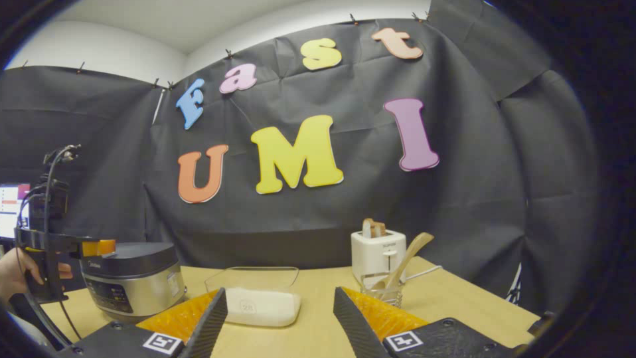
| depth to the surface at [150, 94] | 109.7cm |
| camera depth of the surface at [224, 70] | 108.8cm |
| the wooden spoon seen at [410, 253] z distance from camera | 36.3cm |
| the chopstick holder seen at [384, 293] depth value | 33.3cm |
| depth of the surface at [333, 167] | 81.3cm |
